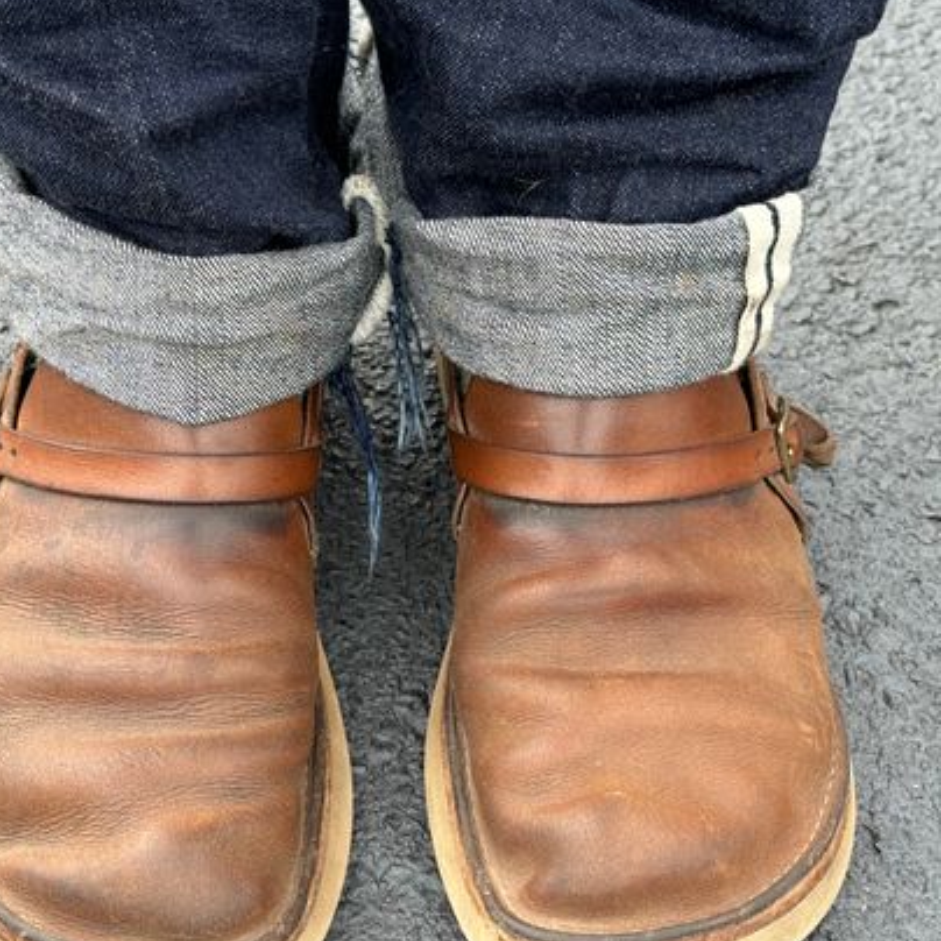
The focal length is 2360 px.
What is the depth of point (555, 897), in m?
0.59
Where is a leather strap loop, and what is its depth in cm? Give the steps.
Pixel: (644, 469)
Edges: (457, 473), (835, 446)
Size in the image = sqrt((835 - 457)^2 + (473 - 446)^2) = 379 px
True size ≈ 10.0 cm
Distance from the camera = focal length * true size / size in the image = 2360 * 10.0 / 379 = 62.3 cm
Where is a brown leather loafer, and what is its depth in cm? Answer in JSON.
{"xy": [133, 709], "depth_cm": 60.7}
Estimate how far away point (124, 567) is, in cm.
61.3
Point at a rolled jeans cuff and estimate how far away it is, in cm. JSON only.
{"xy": [159, 299], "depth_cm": 58.8}
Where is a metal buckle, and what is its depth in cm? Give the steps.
Pixel: (783, 439)
Edges: (779, 397), (790, 483)
Size in the image = sqrt((790 - 779)^2 + (483 - 397)^2) = 87 px
True size ≈ 2.4 cm
Distance from the camera = focal length * true size / size in the image = 2360 * 2.4 / 87 = 65.1 cm
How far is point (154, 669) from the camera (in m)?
0.61
